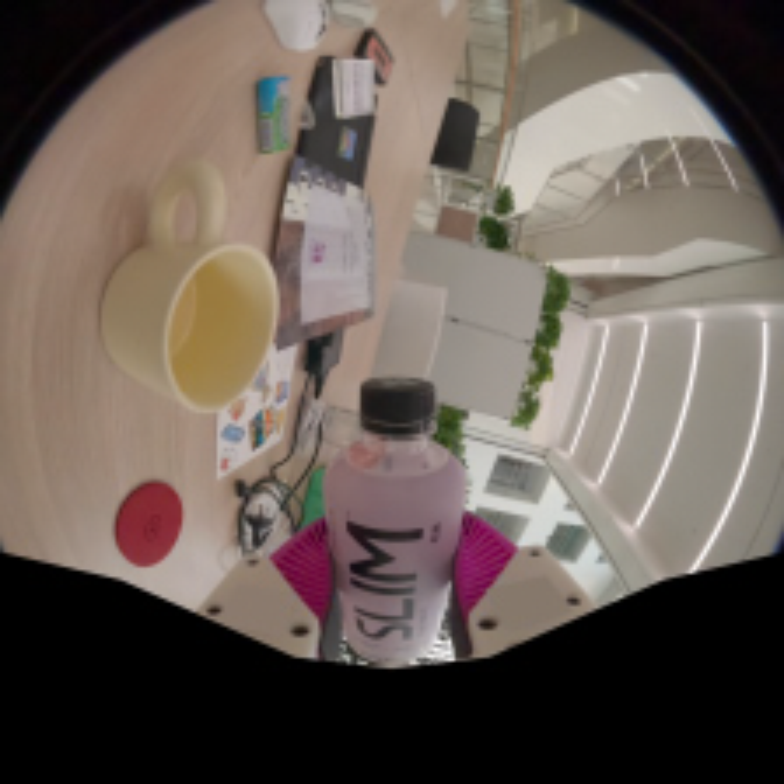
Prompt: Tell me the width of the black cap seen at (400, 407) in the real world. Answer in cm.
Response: Approx. 2.2 cm

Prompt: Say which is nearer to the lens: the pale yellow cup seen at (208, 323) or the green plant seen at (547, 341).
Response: The pale yellow cup

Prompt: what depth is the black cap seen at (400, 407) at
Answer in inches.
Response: Approx. 3.7 in

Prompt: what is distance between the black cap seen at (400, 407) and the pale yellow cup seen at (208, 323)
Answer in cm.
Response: Approx. 16.1 cm

